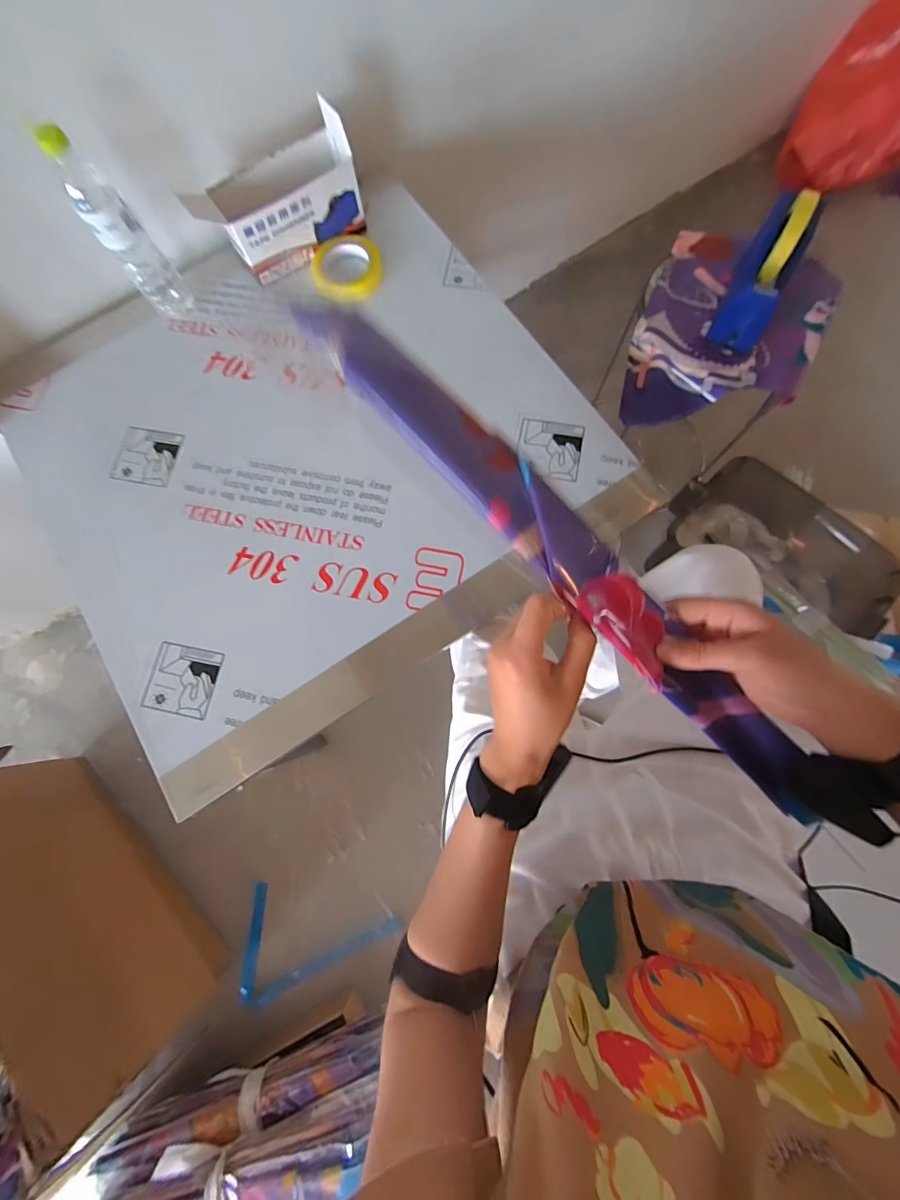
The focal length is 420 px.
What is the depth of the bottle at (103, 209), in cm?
59.9
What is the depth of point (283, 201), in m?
0.634
